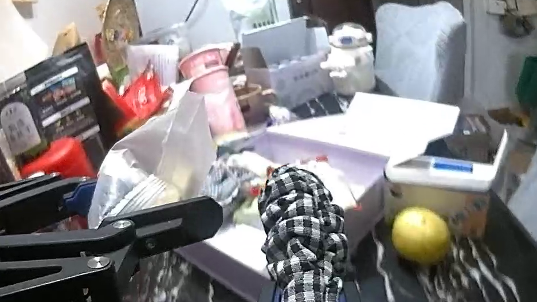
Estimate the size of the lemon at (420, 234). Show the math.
True size ≈ 5.3 cm
Edges: (420, 207), (420, 263)
Size in pixels = 263 - 207 = 56 px
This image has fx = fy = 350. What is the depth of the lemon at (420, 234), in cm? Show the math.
Depth = focal length · true size / size in pixels = 350 · 5.3 / 56 = 33.1 cm
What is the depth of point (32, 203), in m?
0.13
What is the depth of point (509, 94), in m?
1.96
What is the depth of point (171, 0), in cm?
95.7
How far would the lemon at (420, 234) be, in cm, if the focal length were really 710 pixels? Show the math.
Depth = focal length · true size / size in pixels = 710 · 5.3 / 56 = 67.2 cm
